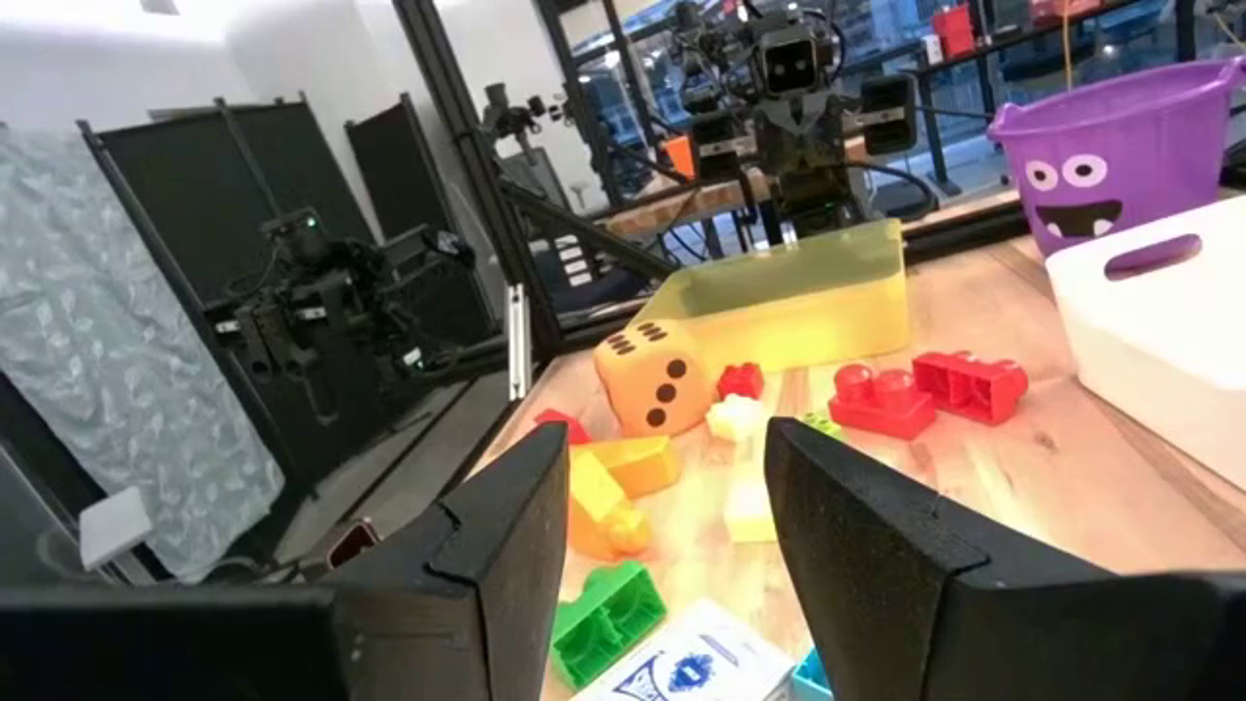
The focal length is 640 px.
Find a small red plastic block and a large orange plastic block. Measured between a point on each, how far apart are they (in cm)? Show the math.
Small red plastic block: at (880, 405), depth ≈ 41.8 cm
Large orange plastic block: at (608, 526), depth ≈ 39.2 cm
Difference in the image plane ≈ 19.3 cm
Depth difference = 41.8 - 39.2 = 2.6 cm
Distance = sqrt(difference in the image plane^2 + depth difference^2) = sqrt(19.3^2 + 2.6^2) = 19.5 cm
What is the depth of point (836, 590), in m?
0.081
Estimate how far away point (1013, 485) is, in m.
0.341
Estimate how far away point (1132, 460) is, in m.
0.327
